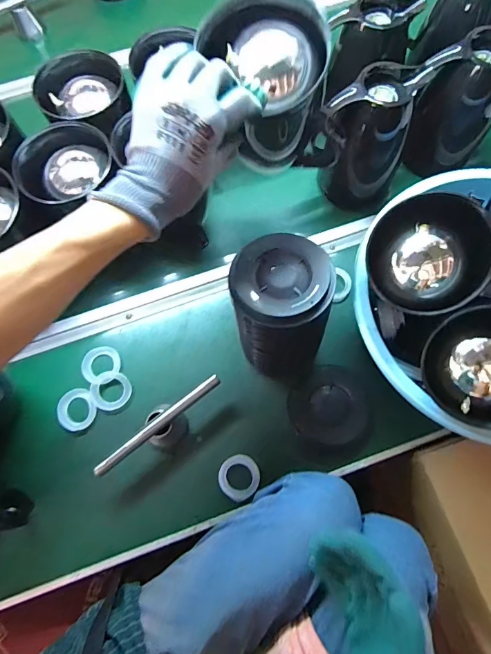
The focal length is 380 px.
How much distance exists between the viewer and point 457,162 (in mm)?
667

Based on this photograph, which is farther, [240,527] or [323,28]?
[240,527]

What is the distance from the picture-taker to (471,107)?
0.59 meters

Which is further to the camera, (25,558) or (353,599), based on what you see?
(25,558)

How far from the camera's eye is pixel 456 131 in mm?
621

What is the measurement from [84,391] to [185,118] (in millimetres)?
442

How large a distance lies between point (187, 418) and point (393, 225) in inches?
15.35

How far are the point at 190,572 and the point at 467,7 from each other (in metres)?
0.90

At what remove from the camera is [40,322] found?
32.9 cm

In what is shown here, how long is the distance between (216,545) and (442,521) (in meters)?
0.33

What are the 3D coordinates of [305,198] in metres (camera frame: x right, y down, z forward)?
(0.111, -0.237, 0.710)

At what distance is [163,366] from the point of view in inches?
24.21

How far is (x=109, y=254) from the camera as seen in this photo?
0.34 m

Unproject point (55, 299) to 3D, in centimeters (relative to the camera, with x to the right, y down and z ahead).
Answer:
(-16.0, -2.3, 32.4)

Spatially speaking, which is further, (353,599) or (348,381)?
(348,381)

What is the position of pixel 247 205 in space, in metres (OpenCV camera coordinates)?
(0.003, -0.223, 0.707)

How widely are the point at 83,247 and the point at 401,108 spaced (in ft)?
1.55

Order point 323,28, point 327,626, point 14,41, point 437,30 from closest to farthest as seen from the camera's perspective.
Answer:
1. point 323,28
2. point 327,626
3. point 437,30
4. point 14,41

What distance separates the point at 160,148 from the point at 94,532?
1.773 ft

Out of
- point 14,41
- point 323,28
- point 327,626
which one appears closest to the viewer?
point 323,28

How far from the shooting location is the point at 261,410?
58.4 cm

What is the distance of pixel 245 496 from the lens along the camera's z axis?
54.0 centimetres

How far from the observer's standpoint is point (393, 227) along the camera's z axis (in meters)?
0.42
